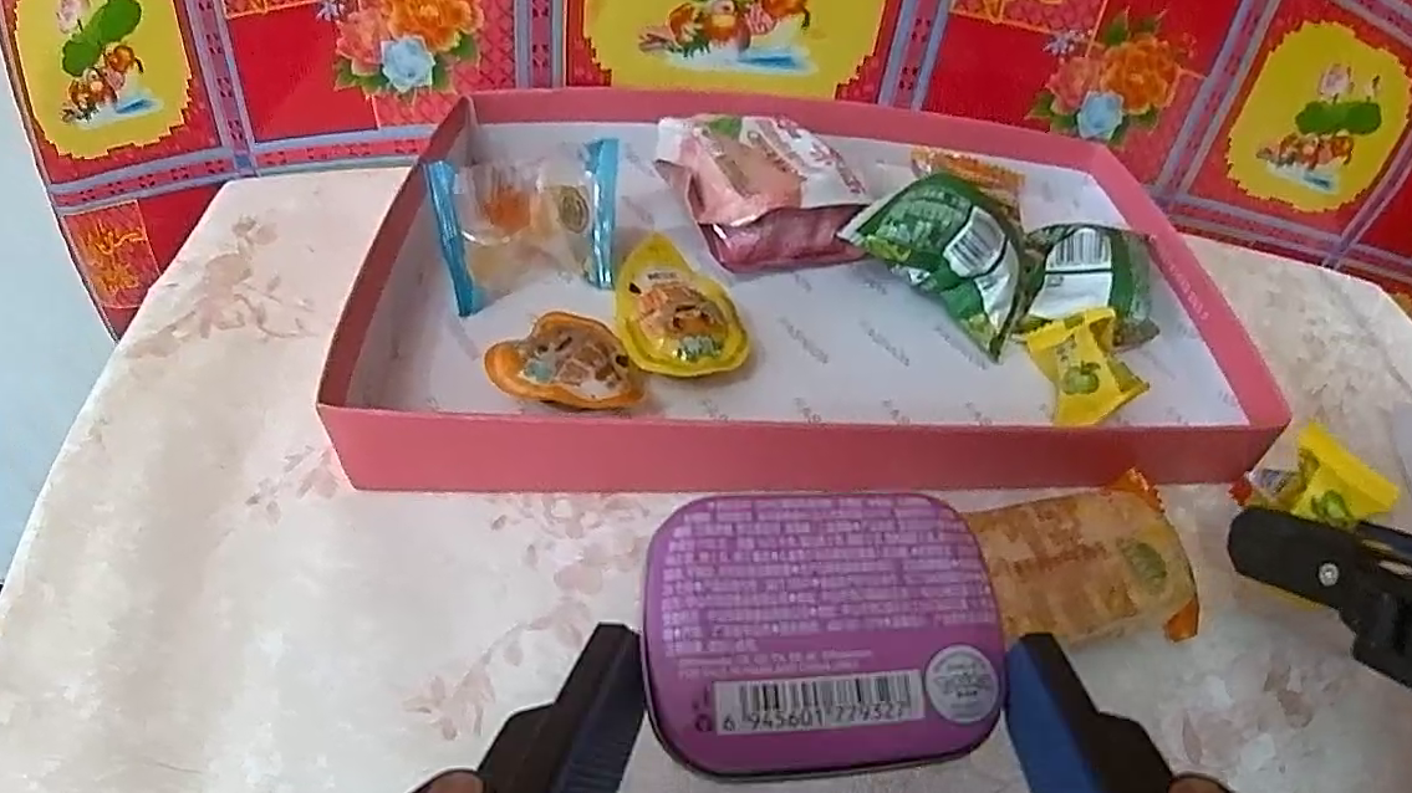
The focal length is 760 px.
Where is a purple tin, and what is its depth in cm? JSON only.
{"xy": [812, 632], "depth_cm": 11.4}
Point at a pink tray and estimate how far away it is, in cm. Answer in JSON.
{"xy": [391, 446], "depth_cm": 16.3}
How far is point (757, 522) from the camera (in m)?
0.122
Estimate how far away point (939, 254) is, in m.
0.238
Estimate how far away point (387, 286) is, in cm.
19.6
